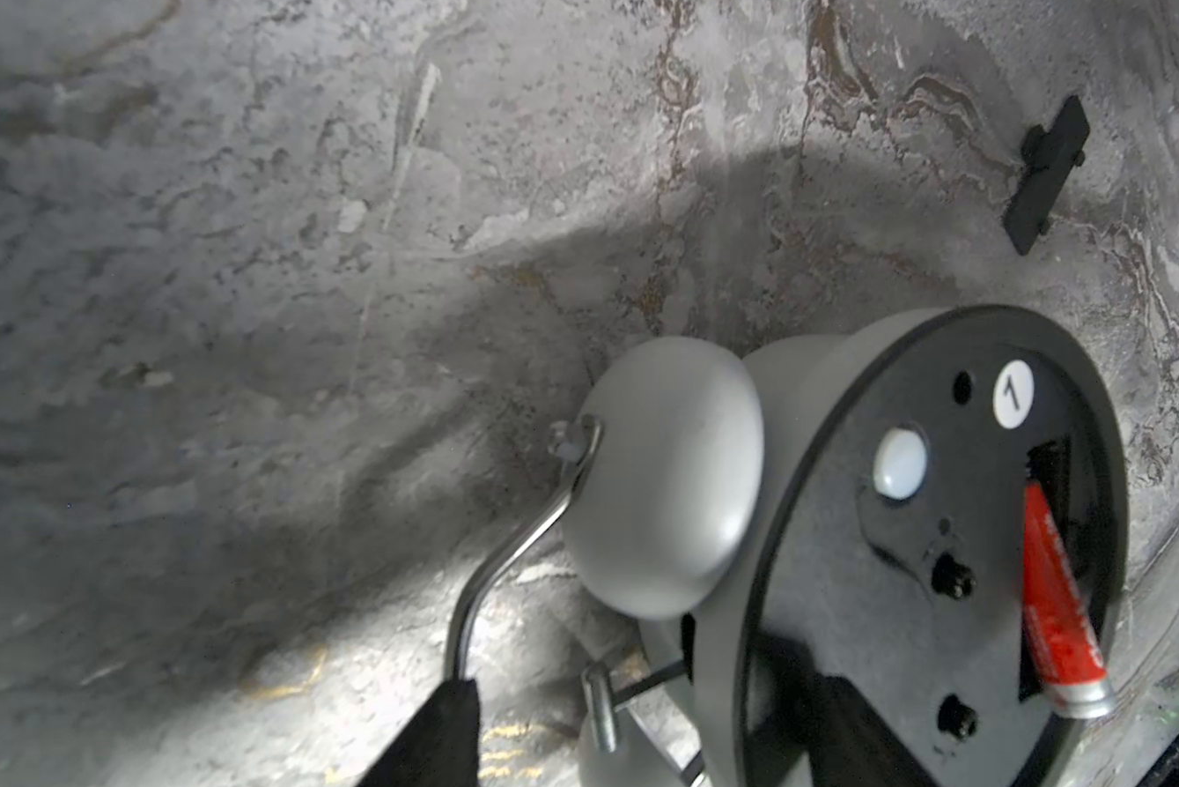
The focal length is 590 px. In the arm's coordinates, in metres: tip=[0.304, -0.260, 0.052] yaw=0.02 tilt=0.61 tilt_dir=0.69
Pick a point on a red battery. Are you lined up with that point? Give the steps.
Red battery: pixel (1056, 614)
Spot straight below the gripper: (556, 606)
Error right in the image ≈ 0.093 m
Error up in the image ≈ -0.001 m
Image right, in the arm's axes = (cos(yaw), sin(yaw)) = (cos(0.02), sin(0.02)) = (1.000, 0.020)
Image up, in the arm's axes = (-sin(yaw), cos(yaw)) = (-0.020, 1.000)
Move = error right × image right + error up × image up = 0.093 × (1.000, 0.020) + (-0.001) × (-0.020, 1.000) = (0.093, 0.001) m
Goal = tip + move = (0.304, -0.260) + (0.093, 0.001) = (0.397, -0.259) m
Distance to move = √(0.093² + 0.001²) = 0.093 m
Lined up (within 0.02 m)? 0.093 ≥ 0.02, so no
